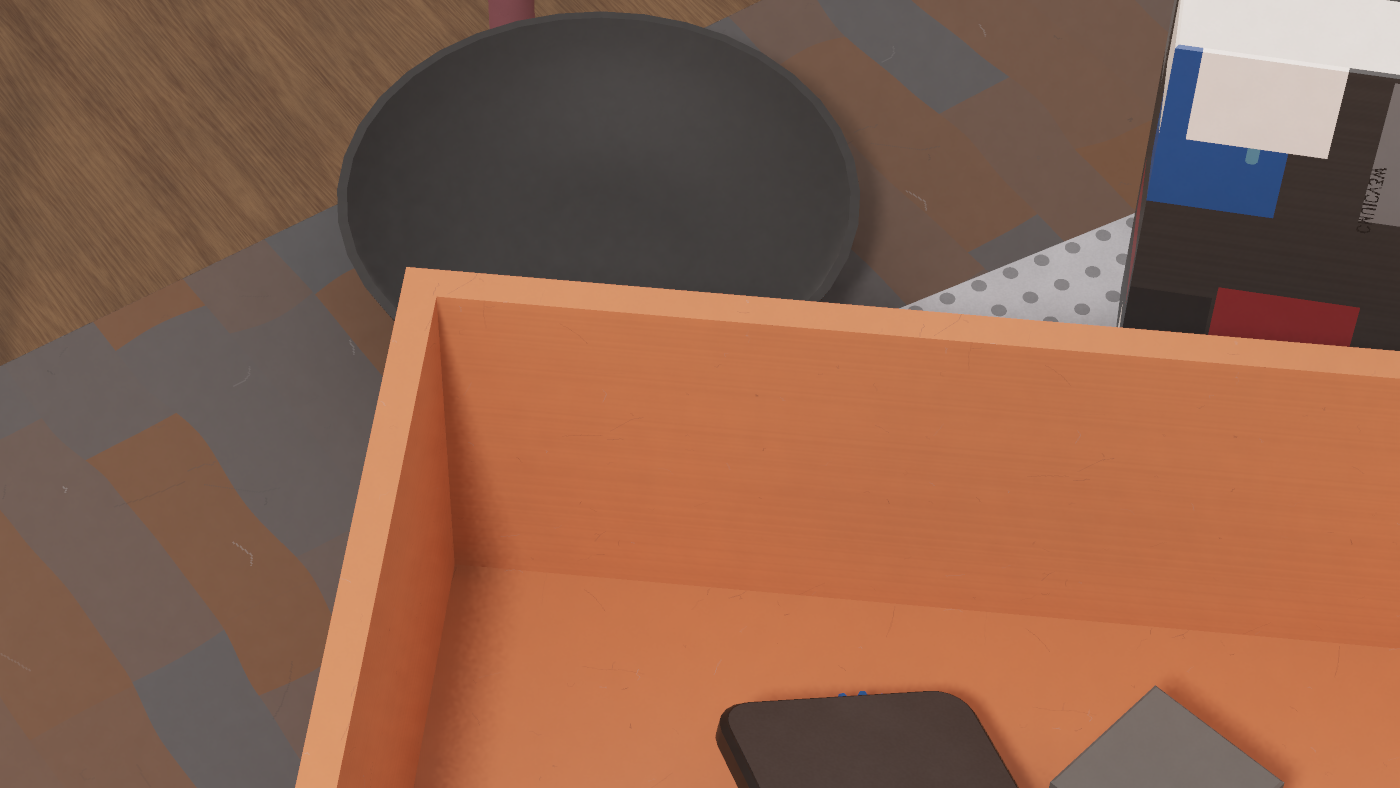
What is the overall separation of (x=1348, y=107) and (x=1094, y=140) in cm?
20.2

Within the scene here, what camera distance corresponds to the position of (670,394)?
0.834 metres

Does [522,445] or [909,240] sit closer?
[522,445]

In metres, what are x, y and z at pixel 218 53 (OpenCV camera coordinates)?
(-0.336, -0.237, 2.155)

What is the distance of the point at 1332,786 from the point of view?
33.80 inches

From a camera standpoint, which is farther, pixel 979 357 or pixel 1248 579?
pixel 1248 579

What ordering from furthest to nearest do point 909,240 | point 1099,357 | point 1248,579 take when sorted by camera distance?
point 909,240 > point 1248,579 > point 1099,357

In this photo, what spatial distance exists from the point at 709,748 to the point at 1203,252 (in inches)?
7.81

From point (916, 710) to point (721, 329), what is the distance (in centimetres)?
11.9

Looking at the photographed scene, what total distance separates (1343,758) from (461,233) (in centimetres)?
32.1

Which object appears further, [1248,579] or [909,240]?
[909,240]

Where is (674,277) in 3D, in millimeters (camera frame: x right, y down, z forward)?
(-8, -37, 975)

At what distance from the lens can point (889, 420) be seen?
83.3 centimetres

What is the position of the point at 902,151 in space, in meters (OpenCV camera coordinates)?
(0.067, -0.080, 1.019)

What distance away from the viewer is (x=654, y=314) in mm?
810

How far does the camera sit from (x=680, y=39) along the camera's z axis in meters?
1.000

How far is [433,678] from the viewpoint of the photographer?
0.876m

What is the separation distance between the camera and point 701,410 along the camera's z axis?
0.838 meters

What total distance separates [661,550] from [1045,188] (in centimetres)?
20.7

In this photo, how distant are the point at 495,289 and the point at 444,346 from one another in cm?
2.5

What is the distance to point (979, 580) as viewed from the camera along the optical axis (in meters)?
0.884

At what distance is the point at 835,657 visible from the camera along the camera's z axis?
34.78 inches

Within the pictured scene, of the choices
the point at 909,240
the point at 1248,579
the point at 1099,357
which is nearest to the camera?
the point at 1099,357
